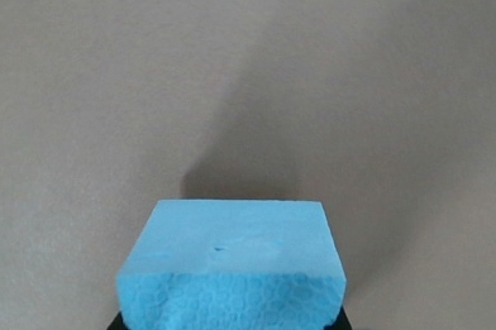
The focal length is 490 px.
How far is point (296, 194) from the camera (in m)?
0.191
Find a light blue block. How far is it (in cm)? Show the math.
Position in the image: (232, 285)
Opposite edges: (123, 313), (337, 313)
Size in pixels = 337 - 123 = 214 px
True size: about 5.5 cm
Depth = focal length * true size / size in pixels = 490 * 5.5 / 214 = 12.6 cm
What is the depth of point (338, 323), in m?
0.128
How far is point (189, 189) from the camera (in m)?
0.190
